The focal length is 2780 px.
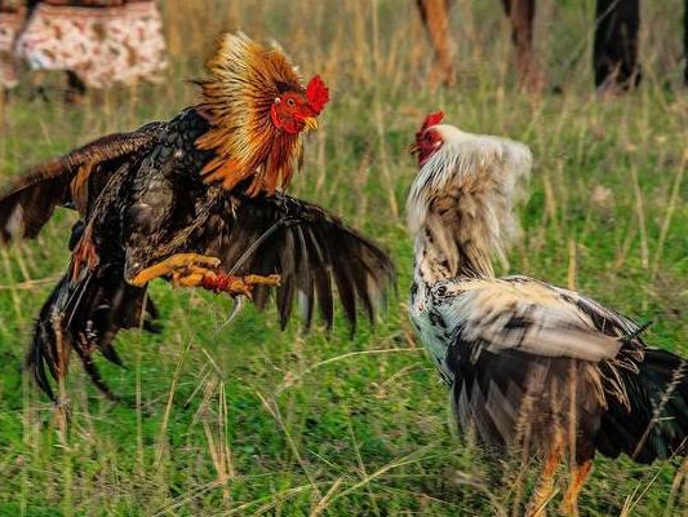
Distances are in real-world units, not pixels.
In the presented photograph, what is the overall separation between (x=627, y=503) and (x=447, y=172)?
154cm

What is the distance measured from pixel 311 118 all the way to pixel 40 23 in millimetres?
8798

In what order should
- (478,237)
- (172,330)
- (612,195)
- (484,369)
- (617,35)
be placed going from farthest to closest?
(617,35), (612,195), (172,330), (478,237), (484,369)

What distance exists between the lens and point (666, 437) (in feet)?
27.2

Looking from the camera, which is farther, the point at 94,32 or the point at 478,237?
the point at 94,32

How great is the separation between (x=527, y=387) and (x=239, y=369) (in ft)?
11.1

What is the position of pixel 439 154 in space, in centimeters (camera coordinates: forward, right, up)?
(940, 32, 35)

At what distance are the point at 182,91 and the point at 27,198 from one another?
8.34m

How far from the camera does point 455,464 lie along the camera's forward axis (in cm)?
900

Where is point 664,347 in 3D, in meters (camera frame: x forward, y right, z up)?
(11.02, 1.27, -0.35)

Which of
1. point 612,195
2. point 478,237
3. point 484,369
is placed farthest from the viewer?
point 612,195

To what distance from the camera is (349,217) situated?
13.7m

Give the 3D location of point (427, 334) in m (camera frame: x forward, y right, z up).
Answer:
(8.62, 0.26, -0.23)

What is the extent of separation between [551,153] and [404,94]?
102 inches

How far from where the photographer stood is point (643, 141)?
1530 centimetres

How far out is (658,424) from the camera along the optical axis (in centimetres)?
829

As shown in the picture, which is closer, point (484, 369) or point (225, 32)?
point (484, 369)

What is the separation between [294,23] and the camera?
20249 mm

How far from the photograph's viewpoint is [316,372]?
35.1 ft

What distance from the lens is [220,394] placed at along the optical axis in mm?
9404

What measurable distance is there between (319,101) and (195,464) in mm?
1351

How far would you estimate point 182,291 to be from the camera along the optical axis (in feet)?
40.7

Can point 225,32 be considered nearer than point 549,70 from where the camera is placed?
Yes
